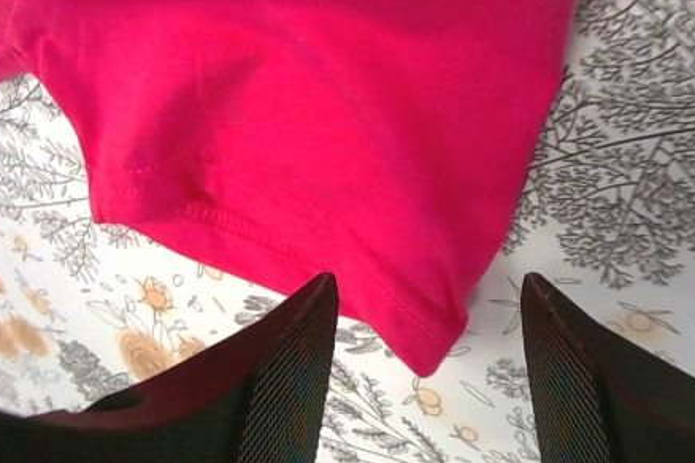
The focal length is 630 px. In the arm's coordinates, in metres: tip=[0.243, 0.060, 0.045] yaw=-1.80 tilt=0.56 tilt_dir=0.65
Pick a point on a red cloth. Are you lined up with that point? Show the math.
Red cloth: at (291, 22)
Where the gripper would land: (480, 220)
Offset right in the picture ≈ -0.051 m
Offset up in the picture ≈ 0.052 m
Picture right, in the arm's axes = (cos(yaw), sin(yaw)) = (cos(-1.80), sin(-1.80)) = (-0.227, -0.974)
Picture up, in the arm's axes = (-sin(yaw), cos(yaw)) = (0.974, -0.227)
Move = offset right × picture right + offset up × picture up = -0.051 × (-0.227, -0.974) + 0.052 × (0.974, -0.227) = (0.062, 0.038) m
New position = tip + move = (0.243, 0.060) + (0.062, 0.038) = (0.305, 0.098) m
Length of the move = √(0.062² + 0.038²) = 0.073 m
Lined up (within 0.02 m)? 0.073 ≥ 0.02, so no
